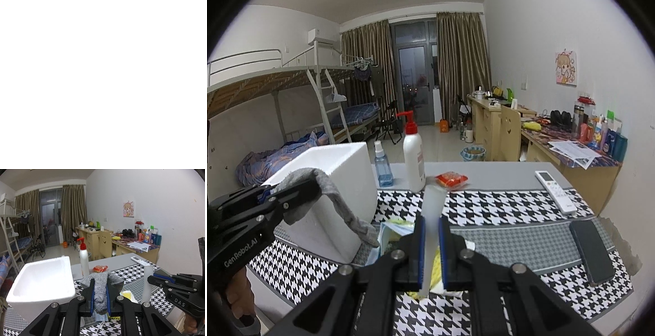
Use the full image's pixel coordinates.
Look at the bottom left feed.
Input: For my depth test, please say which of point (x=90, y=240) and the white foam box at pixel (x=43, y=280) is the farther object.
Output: Point (x=90, y=240).
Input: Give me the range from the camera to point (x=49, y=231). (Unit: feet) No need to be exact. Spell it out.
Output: Eleven feet.
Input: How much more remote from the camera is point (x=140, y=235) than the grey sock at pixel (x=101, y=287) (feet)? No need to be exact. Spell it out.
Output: Four feet.
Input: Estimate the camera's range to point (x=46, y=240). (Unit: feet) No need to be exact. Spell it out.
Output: Eleven feet.
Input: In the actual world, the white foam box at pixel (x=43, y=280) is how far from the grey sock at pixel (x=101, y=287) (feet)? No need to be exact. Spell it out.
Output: One foot.
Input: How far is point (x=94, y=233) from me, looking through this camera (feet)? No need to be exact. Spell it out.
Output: Six feet.
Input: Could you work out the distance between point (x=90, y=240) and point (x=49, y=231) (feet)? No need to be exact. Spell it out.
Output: Eight feet.
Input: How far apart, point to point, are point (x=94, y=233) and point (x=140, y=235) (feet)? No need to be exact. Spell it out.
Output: Three feet.
